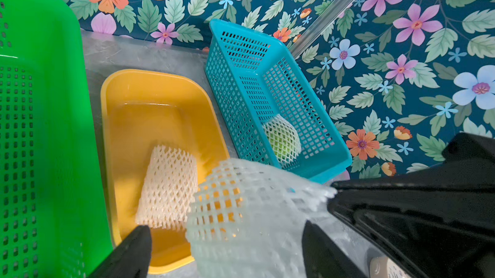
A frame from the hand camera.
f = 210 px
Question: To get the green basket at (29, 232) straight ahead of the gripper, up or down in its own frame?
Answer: Down

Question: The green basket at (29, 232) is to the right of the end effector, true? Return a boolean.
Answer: False

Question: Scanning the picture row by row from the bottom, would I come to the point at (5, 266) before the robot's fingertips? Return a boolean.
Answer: True

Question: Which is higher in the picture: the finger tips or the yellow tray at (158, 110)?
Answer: The yellow tray at (158, 110)

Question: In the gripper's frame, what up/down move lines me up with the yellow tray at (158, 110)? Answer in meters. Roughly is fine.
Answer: Down: 0.06 meters

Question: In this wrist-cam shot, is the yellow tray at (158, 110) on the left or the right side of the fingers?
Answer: Left

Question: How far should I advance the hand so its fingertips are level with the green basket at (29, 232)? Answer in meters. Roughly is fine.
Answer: 0.07 meters

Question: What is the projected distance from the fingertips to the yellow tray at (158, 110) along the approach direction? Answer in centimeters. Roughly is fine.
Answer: 27 centimeters

